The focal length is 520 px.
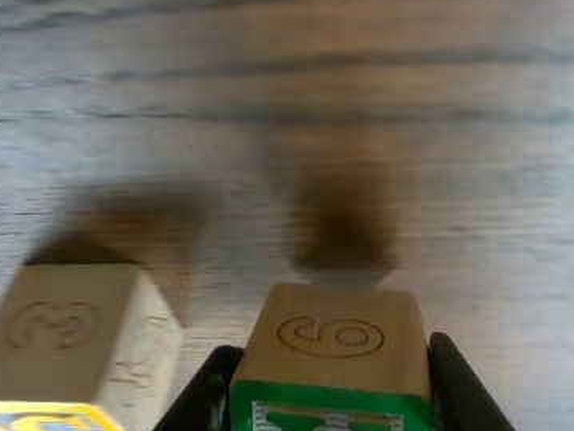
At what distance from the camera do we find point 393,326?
0.274 ft

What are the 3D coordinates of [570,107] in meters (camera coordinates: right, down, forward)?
(0.039, -0.015, 0.068)

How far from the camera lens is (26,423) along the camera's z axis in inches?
3.95

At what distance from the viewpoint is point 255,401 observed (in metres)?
0.08

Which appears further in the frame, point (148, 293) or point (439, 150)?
point (148, 293)

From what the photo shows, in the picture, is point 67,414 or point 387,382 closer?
point 387,382

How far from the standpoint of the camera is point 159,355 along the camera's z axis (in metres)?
0.12

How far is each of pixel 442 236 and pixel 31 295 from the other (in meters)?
0.08

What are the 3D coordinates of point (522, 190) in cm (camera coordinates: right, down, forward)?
(3.8, -0.4, 8.1)

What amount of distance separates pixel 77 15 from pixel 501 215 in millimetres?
72

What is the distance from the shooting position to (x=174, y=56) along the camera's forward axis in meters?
0.07

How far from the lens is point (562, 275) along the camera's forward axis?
97mm

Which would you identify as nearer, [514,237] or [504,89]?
[504,89]

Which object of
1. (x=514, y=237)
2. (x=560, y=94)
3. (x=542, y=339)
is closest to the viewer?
(x=560, y=94)

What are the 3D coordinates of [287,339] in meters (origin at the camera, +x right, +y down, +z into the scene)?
(0.000, 0.019, 0.082)

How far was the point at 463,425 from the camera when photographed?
0.06 m

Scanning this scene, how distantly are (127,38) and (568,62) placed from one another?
0.06 meters

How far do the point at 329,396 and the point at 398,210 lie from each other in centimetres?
3.3

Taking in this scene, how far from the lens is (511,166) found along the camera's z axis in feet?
0.26

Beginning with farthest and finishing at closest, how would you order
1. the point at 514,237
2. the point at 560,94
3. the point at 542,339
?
the point at 542,339
the point at 514,237
the point at 560,94

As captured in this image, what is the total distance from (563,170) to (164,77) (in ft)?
0.20

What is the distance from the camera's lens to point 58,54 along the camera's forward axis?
2.84 inches

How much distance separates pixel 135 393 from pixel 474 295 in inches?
2.77
